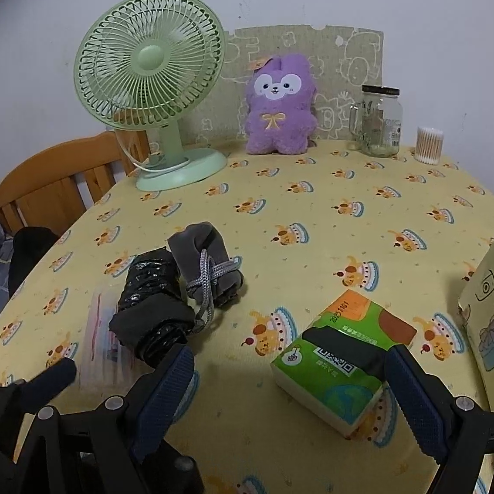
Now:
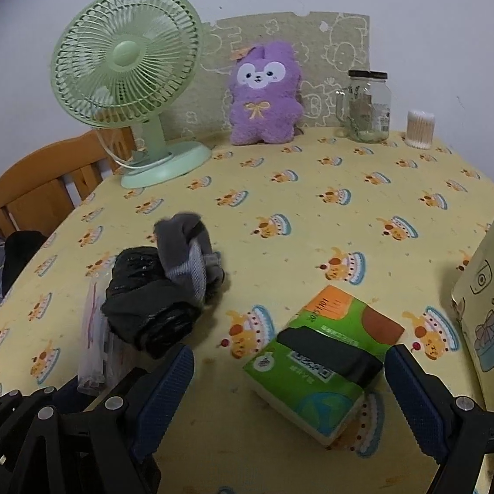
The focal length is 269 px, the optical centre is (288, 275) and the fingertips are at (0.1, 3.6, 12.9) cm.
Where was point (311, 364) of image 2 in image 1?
[335, 359]
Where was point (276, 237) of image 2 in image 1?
[295, 245]
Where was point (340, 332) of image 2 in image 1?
[359, 331]
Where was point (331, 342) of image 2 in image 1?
[352, 340]
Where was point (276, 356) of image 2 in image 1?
[303, 352]
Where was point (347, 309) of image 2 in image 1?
[366, 311]
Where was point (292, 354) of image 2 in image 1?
[318, 350]
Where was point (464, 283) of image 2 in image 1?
[470, 291]
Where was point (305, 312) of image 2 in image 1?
[327, 314]
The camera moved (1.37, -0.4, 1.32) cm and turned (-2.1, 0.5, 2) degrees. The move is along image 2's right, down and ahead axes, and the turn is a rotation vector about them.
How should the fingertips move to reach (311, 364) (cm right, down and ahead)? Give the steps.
In image 1: (335, 359)
Lens distortion: small
Without the rotation = (335, 359) rotated by (2.1, -0.5, -2) degrees = (335, 347)
Shift in x = 335 - 311 = 24 px
Pixels from centre = 335 - 288 = 47 px
Depth = (focal length * move right - pixels from centre * move ahead) / shift = (269 * 1.37 - 47 * 1.32) / 24 = (368.53 - 62.04) / 24 = 306.49 / 24 = 12.8 cm
Right of the camera ≈ 1.1 cm
Down from the camera ≈ 4.4 cm
Offset = (right, down, depth) - fingertips = (1.1, 4.4, 12.8) - (0.1, 3.6, 12.9) = (1.0, 0.8, -0.1) cm
Between the fingers? yes
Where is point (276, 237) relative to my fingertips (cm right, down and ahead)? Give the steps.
In image 1: (295, 245)
Lens distortion: small
Without the rotation = (295, 245) rotated by (2.1, -0.5, -2) degrees = (291, 235)
Shift in x = 291 - 276 = 15 px
Pixels from centre = 291 - 288 = 3 px
Depth = (focal length * move right - pixels from centre * move ahead) / shift = (269 * 1.37 - 3 * 1.32) / 15 = (368.53 - 3.96) / 15 = 364.57 / 15 = 24.3 cm
Right of the camera = (x - centre x) * depth / focal length = (276 - 288) * 24.3 / 269 = -1.1 cm
Down from the camera = (y - centre y) * depth / focal length = (237 - 275) * 24.3 / 269 = -3.4 cm
Offset = (right, down, depth) - fingertips = (-1.1, -3.4, 24.3) - (0.1, 3.6, 12.9) = (-1.2, -7.0, 11.4) cm
Between the fingers? no
